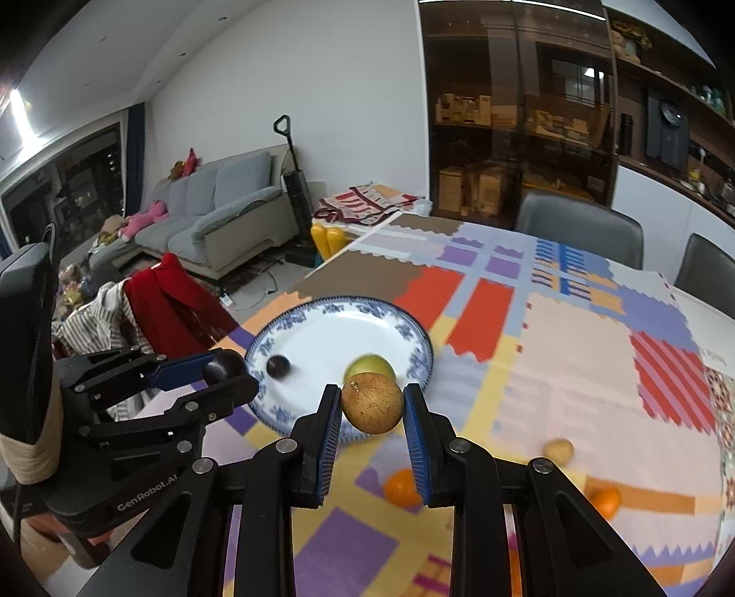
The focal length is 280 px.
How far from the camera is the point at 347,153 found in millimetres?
1654

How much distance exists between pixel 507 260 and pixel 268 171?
6.734 feet

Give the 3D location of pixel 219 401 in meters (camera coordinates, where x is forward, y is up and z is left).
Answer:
(0.131, -0.045, 0.081)

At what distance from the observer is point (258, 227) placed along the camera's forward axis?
185.1 cm

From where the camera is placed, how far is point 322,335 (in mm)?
355

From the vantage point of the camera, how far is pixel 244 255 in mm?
1859

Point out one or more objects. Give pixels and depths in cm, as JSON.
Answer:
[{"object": "round brown fruit", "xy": [372, 402], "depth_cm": 10.3}, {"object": "small tan fruit", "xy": [558, 450], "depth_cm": 18.6}, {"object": "table", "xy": [574, 368], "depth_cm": 27.8}]

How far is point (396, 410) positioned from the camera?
4.13 inches

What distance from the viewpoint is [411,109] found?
1280 mm

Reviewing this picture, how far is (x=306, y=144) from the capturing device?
1753 millimetres

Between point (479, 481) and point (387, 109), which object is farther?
point (387, 109)

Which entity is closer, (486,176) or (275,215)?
(486,176)

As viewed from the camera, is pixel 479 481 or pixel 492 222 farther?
pixel 492 222

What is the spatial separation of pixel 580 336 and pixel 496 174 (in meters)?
1.123

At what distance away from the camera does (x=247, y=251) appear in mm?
1876

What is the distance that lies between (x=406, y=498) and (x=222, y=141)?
10.146ft

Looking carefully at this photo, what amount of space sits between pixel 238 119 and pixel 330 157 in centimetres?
113.3

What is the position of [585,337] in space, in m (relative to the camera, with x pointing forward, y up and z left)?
(0.314, -0.029, -0.299)
